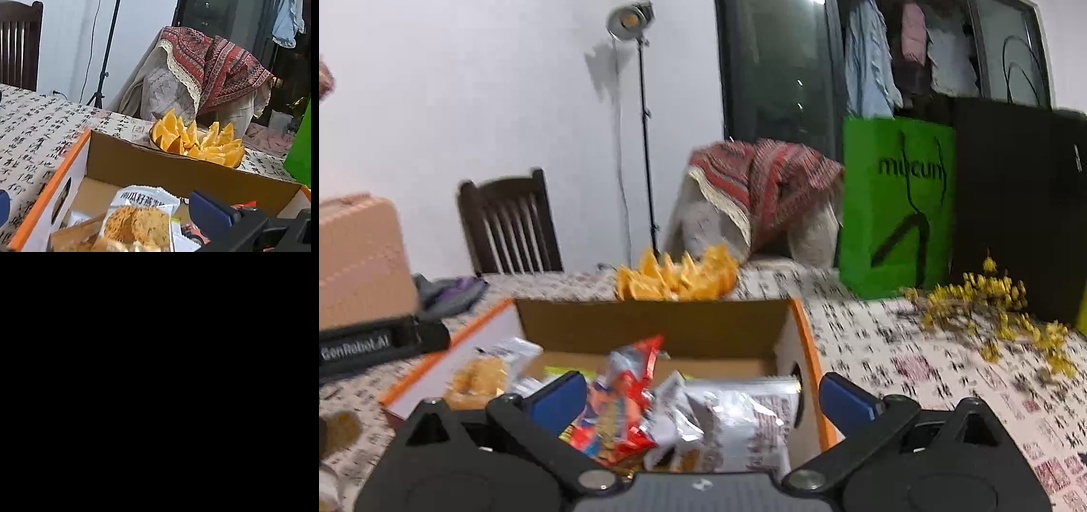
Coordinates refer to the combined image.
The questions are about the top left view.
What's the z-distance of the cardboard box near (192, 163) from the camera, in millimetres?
367
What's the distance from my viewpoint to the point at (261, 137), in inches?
125
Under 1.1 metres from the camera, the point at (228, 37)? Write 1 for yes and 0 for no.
0
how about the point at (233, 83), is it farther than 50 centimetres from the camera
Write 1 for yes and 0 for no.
1
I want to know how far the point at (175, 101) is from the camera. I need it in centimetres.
110
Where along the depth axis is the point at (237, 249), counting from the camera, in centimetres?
8
